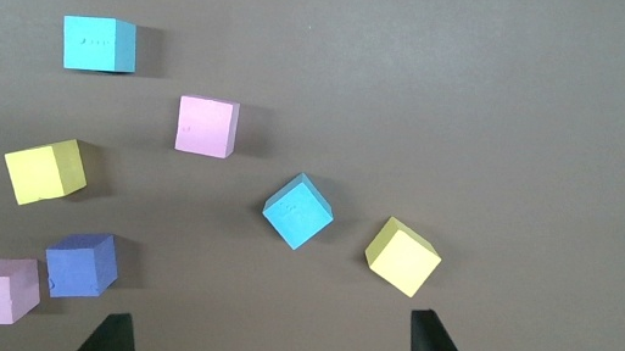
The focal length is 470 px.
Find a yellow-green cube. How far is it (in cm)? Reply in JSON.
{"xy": [401, 256], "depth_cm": 55.6}
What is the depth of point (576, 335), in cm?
62.6
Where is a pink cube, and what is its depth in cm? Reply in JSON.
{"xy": [206, 120], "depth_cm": 53.8}
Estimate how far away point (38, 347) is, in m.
0.644
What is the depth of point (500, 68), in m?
0.581
